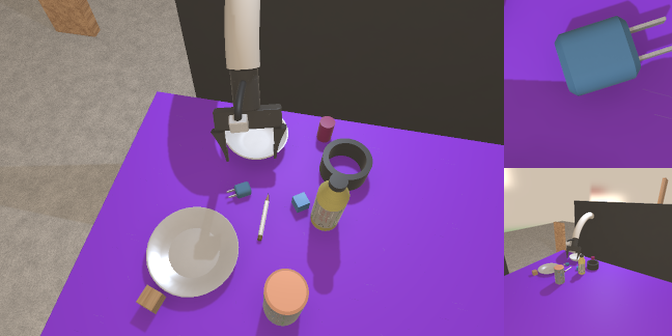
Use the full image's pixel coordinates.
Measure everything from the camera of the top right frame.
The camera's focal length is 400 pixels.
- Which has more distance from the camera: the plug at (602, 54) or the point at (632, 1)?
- The point at (632, 1)
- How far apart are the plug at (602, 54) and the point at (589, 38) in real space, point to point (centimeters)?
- 0.8 cm
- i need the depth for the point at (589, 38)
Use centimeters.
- 16.0 cm
